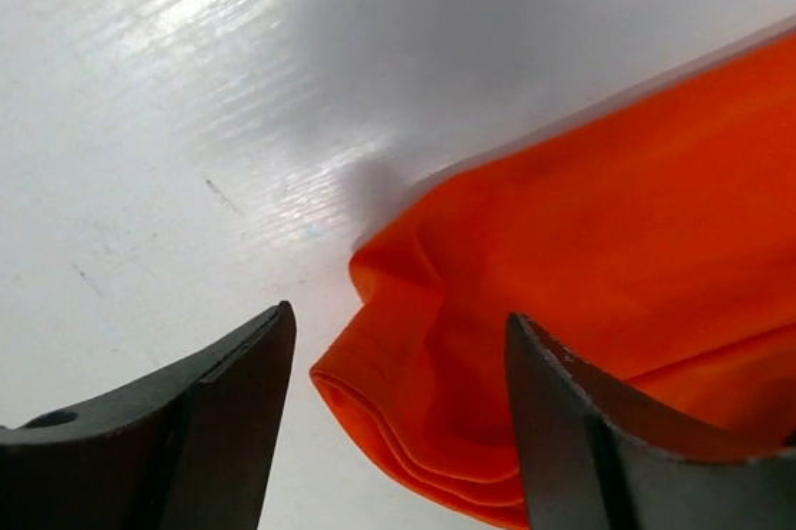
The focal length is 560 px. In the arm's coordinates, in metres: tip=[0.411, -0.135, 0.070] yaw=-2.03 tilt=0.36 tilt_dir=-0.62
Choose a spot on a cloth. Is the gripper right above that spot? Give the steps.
Cloth: at (692, 237)
Spot straight below the gripper: (396, 229)
Offset right in the image ≈ 0.106 m
Offset up in the image ≈ -0.004 m
Image right, in the arm's axes = (cos(yaw), sin(yaw)) = (cos(-2.03), sin(-2.03)) = (-0.443, -0.896)
Image up, in the arm's axes = (-sin(yaw), cos(yaw)) = (0.896, -0.443)
Move = offset right × image right + offset up × image up = 0.106 × (-0.443, -0.896) + (-0.004) × (0.896, -0.443) = (-0.051, -0.093) m
Goal = tip + move = (0.411, -0.135) + (-0.051, -0.093) = (0.360, -0.228) m
Distance to move = √((-0.051)² + (-0.093)²) = 0.106 m
Lined up (within 0.02 m)? 0.106 ≥ 0.02, so no
